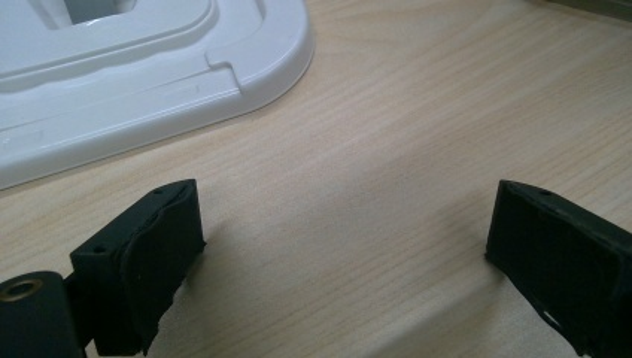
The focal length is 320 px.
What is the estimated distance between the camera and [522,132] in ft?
0.389

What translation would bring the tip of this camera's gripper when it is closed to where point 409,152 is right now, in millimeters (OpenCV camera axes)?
(23, -16, 2)

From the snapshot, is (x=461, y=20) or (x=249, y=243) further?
(x=461, y=20)

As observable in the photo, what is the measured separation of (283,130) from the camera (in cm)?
11.9

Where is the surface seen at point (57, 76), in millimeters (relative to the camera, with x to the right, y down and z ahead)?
(-98, -39, 122)

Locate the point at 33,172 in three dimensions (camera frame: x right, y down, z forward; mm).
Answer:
(-95, -2, 108)

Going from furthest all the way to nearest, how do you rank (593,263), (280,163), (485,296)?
(280,163)
(485,296)
(593,263)

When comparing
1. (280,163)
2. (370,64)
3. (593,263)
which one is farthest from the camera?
(370,64)

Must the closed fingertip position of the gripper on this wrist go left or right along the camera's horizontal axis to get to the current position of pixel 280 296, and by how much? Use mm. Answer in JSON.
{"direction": "left", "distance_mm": 20}

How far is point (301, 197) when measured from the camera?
107mm

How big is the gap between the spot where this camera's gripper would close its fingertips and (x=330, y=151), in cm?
1.7

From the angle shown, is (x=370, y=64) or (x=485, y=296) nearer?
(x=485, y=296)

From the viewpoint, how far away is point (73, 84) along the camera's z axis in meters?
0.123

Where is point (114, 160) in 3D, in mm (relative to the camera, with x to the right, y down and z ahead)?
(-71, -6, 114)

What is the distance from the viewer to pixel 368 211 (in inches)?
4.13

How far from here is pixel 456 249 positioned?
9.9 centimetres

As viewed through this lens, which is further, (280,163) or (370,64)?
(370,64)

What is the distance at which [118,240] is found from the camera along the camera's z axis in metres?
0.061

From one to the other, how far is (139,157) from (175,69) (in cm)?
3.6

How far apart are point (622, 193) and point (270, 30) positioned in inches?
5.36

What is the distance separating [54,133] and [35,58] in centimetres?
3.8

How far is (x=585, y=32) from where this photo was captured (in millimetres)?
143

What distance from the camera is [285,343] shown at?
87 millimetres

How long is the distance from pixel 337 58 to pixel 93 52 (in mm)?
96

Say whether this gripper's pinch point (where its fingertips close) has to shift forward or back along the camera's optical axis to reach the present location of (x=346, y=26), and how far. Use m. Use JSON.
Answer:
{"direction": "forward", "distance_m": 0.032}

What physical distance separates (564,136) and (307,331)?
11.4cm

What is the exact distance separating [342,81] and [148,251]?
0.312ft
